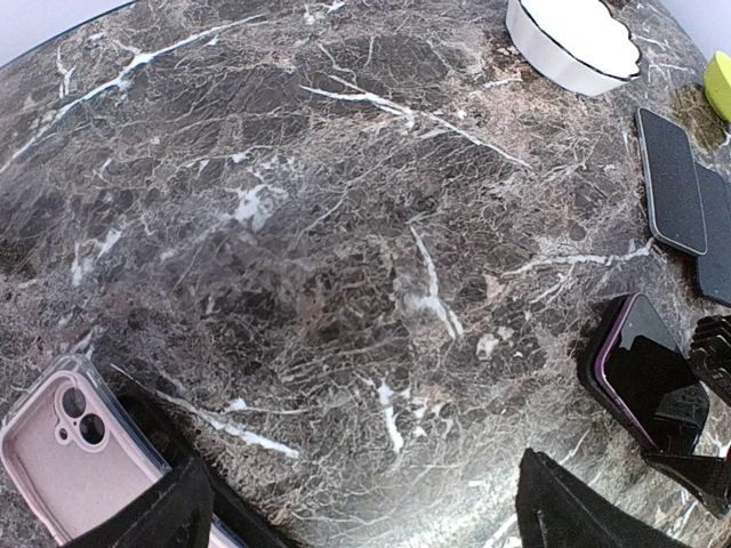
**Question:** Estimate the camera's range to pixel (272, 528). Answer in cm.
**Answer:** 17.5

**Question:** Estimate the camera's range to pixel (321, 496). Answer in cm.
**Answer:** 18.8

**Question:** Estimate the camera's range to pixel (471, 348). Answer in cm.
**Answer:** 21.8

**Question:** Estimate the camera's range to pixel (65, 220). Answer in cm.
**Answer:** 20.2

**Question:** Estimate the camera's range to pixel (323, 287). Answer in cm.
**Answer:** 21.5

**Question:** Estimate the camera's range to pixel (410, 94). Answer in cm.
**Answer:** 25.5

